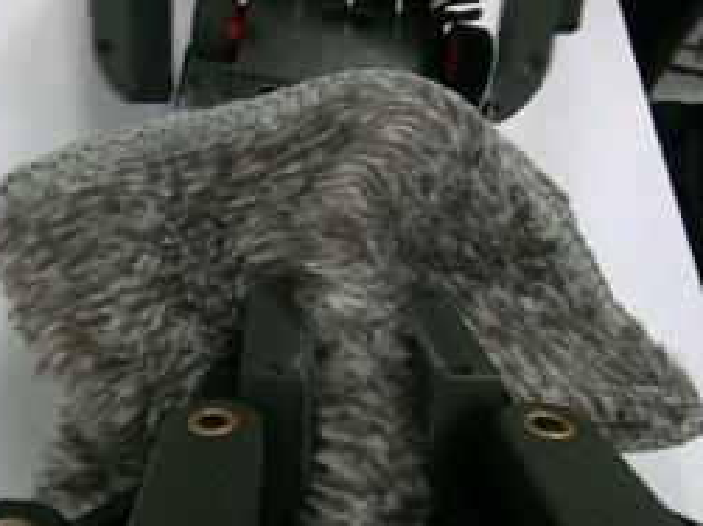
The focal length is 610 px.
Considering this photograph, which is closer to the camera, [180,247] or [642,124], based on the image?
[180,247]

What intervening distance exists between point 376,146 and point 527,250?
0.030 m

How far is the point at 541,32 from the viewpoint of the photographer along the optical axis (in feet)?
0.454

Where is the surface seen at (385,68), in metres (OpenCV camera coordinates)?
(0.007, -0.045, 0.143)

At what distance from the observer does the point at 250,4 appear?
0.135 m

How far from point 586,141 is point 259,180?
0.137 metres

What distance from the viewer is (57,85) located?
0.166m

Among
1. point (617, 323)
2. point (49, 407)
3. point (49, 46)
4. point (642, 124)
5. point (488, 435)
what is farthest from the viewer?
point (642, 124)

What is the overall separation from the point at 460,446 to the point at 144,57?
4.23 inches

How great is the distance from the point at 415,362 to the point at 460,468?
0.015 metres

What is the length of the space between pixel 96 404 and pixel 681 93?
1.305m

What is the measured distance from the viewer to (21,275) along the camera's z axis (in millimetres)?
88

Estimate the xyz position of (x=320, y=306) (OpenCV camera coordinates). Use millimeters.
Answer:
(-5, 6, 86)

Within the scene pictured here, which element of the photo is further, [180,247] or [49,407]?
[49,407]

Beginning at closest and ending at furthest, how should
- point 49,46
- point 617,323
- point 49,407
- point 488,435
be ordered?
1. point 488,435
2. point 617,323
3. point 49,407
4. point 49,46

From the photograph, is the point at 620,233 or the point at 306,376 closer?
the point at 306,376

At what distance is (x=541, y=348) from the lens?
99 mm

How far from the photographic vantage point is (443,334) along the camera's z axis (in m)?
0.085

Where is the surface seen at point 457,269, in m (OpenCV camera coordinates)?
(0.017, 0.001, 0.101)

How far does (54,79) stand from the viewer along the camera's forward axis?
166 millimetres

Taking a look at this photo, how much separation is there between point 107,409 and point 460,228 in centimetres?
6.2

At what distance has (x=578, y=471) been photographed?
0.064 metres

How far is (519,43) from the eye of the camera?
0.453ft
